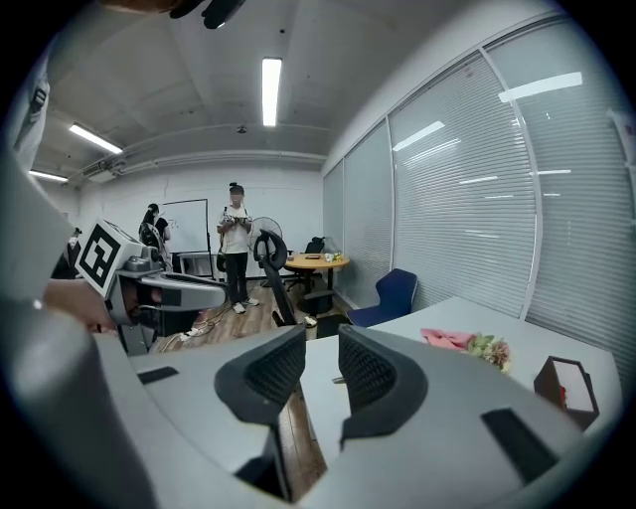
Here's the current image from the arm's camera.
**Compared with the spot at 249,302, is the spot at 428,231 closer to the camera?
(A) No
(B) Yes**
(B)

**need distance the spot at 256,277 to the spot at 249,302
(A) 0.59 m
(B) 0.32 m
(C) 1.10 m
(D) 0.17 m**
(C)

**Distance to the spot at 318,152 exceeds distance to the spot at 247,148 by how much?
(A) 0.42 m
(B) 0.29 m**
(A)

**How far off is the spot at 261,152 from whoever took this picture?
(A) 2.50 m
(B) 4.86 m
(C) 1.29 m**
(A)

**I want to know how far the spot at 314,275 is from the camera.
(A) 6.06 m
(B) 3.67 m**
(B)

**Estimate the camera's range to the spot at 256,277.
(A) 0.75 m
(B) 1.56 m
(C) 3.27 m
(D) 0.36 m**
(C)

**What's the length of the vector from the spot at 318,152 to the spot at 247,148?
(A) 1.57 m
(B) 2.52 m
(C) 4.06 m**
(A)

